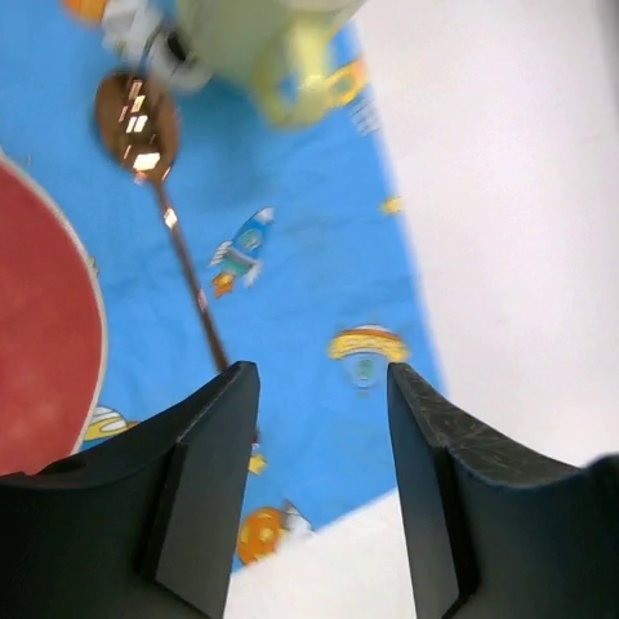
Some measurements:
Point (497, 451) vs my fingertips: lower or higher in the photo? lower
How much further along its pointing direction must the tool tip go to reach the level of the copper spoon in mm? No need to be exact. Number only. 166
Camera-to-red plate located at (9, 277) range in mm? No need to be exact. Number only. 232
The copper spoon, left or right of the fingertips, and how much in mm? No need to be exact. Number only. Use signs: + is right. -100
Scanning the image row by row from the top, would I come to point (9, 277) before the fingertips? yes
